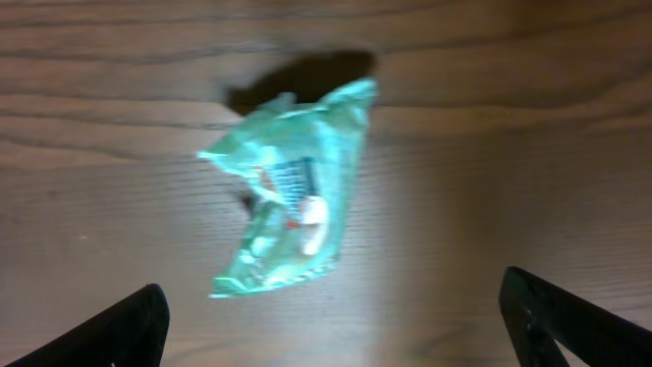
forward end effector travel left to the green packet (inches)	2.2
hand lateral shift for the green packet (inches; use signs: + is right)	-0.5
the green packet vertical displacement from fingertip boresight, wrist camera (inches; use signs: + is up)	1.1
